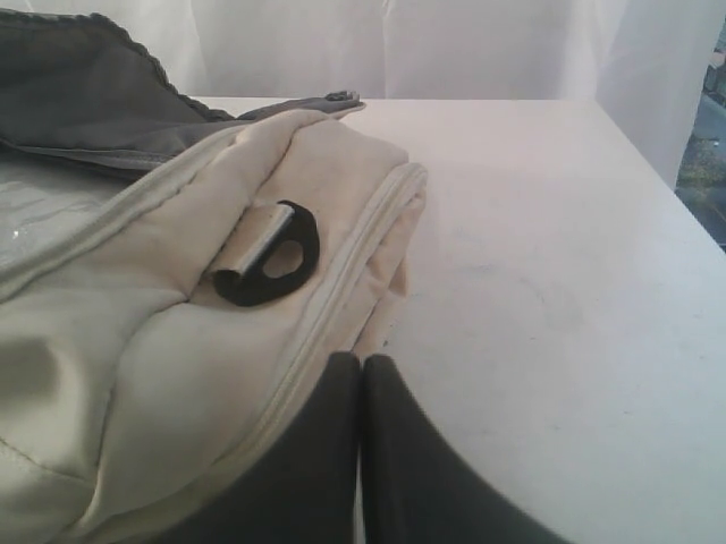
Which has the larger distance to the camera, point [689, 520] or point [412, 41]?
point [412, 41]
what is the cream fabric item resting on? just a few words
on a white table
Checking: how far is point [454, 408] from my camera right now (meters)? No need to be exact.
0.31
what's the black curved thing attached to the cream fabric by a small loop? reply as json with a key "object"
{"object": "d-ring"}
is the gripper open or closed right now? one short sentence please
the gripper looks closed.
i need the depth for the spot at [171, 375]
(Unit: meters) No need to be exact.
0.16
